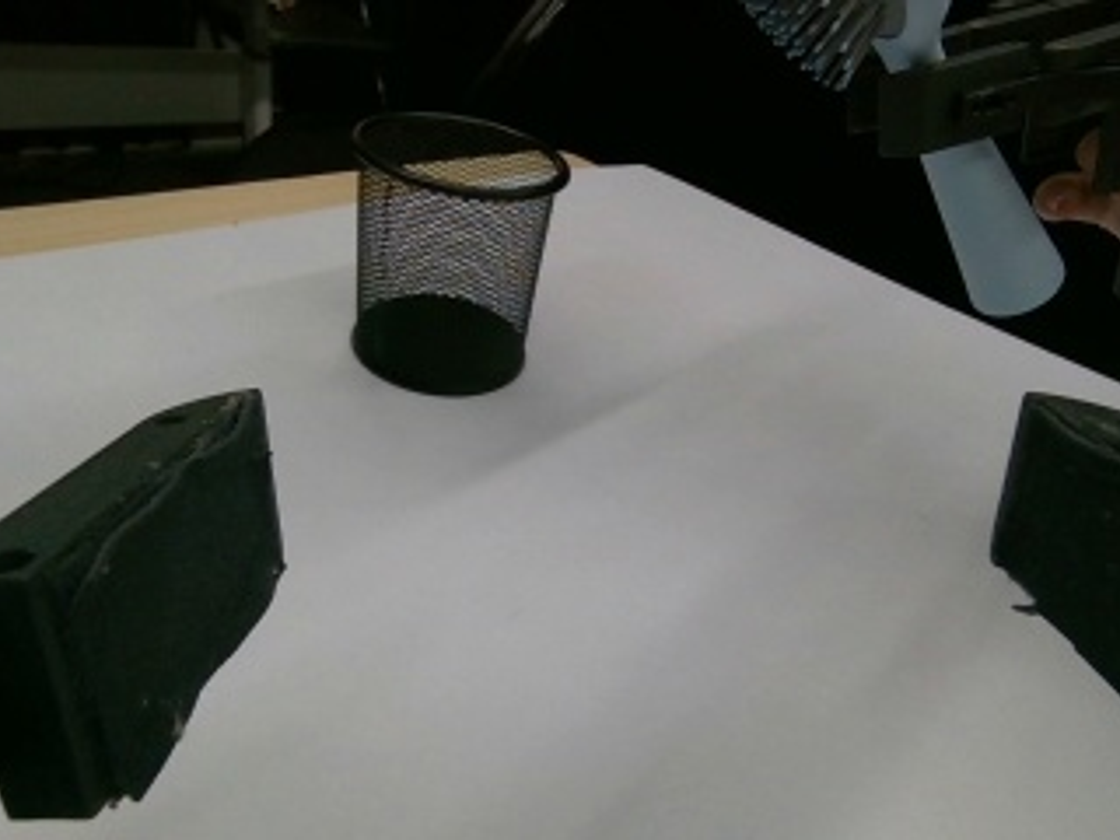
To line the brush handle @ 1002,246 up vertically with the cup @ 442,197 in the picture, must the brush handle @ 1002,246 slide to the left? Answer: yes
Along the camera's left-right direction, which way would the brush handle @ 1002,246 have to move to get closer to the cup @ 442,197: left or right? Answer: left
